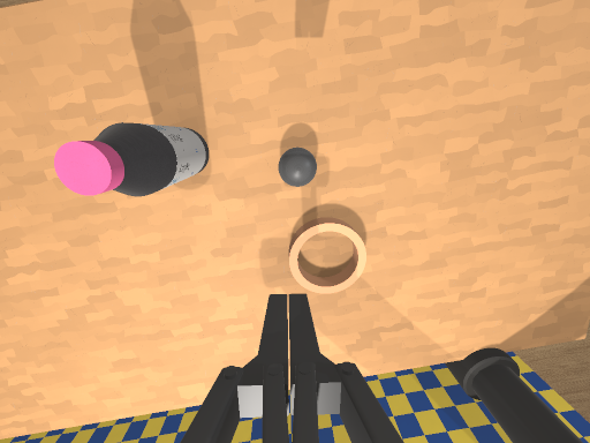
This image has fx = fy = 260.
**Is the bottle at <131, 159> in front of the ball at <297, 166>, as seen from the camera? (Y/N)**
Y.

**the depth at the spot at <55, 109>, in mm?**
281

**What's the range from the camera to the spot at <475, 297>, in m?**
0.382

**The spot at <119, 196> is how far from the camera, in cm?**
31.3

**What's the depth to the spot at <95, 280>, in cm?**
34.5

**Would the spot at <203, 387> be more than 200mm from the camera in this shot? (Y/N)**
Y.

